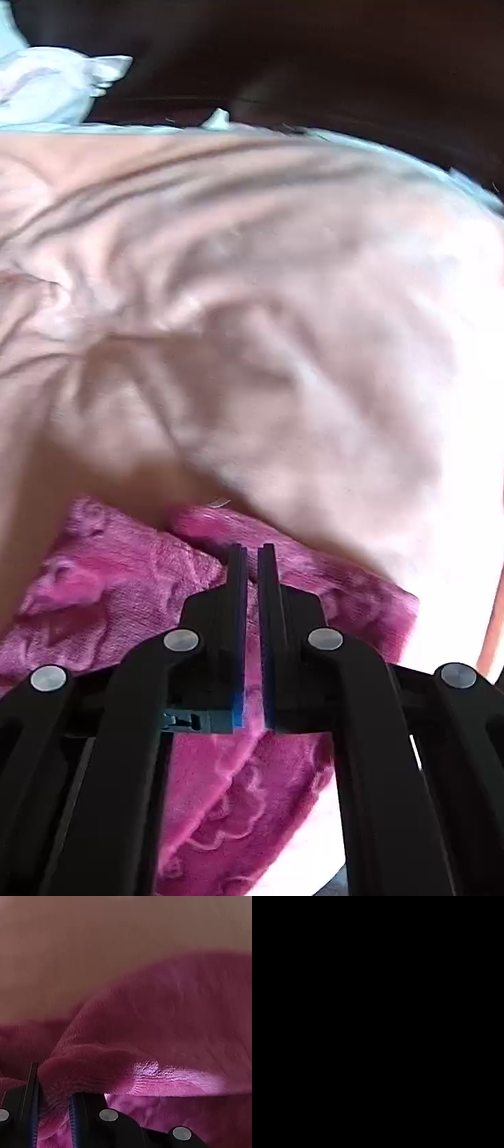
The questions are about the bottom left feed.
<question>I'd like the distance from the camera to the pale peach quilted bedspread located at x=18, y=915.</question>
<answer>Roughly 32.5cm</answer>
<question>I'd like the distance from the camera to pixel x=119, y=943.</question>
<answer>Roughly 34.2cm</answer>
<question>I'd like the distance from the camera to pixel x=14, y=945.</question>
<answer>Roughly 31.4cm</answer>
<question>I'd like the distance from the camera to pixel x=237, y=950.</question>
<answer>Roughly 37.9cm</answer>
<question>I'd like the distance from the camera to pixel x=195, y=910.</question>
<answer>Roughly 39.3cm</answer>
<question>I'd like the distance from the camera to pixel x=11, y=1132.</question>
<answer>Roughly 6.6cm</answer>
